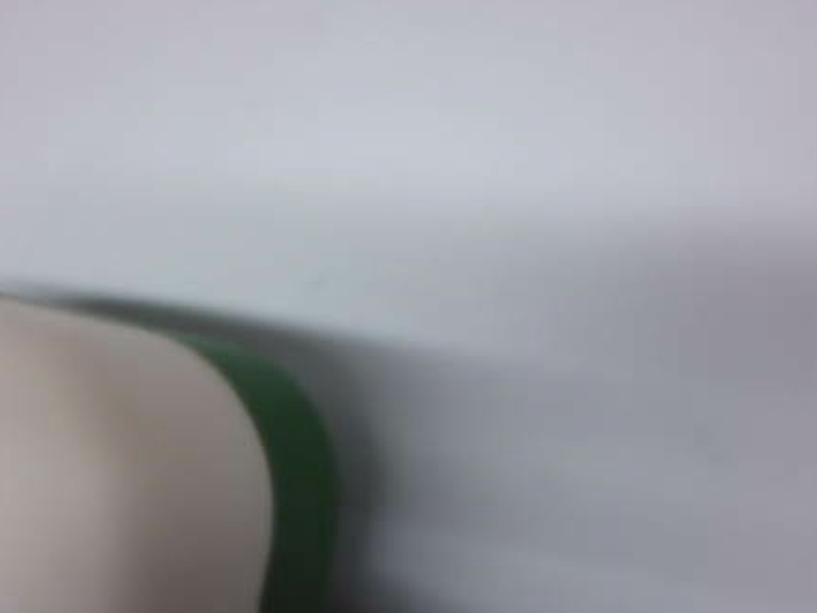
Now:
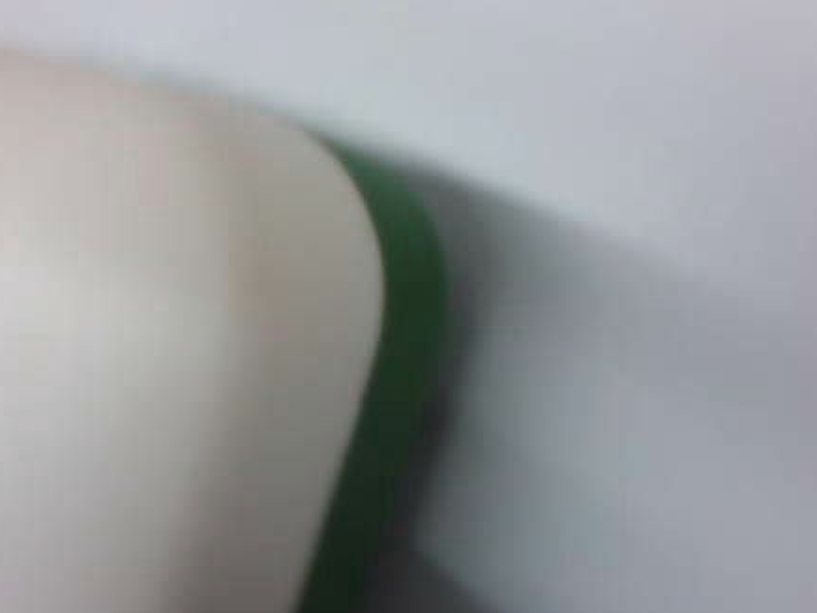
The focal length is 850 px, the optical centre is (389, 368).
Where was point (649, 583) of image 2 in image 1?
out of view
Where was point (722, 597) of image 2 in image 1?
out of view
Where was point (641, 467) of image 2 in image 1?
out of view
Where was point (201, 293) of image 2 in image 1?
out of view
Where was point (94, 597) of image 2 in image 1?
out of view
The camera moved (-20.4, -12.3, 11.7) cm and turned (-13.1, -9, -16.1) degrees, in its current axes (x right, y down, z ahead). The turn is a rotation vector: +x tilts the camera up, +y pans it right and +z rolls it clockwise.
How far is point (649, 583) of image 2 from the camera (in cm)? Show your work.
Same point in image 1: out of view, so can't triangulate
Depth by eye ≈ 11.5 cm
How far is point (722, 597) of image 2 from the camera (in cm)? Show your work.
Same point in image 1: out of view, so can't triangulate
Depth by eye ≈ 11.0 cm
